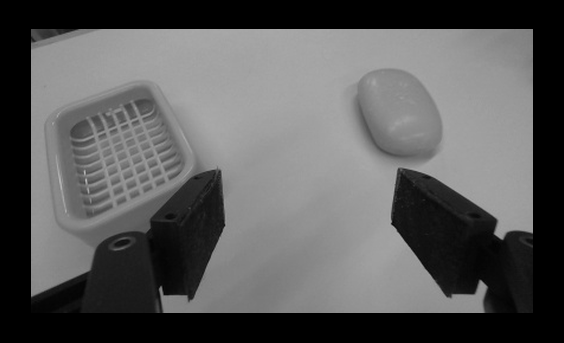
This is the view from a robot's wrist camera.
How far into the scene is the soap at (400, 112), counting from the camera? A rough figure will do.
193 mm.

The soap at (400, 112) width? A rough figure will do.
56 mm.

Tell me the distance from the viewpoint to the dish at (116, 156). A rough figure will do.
186 mm.

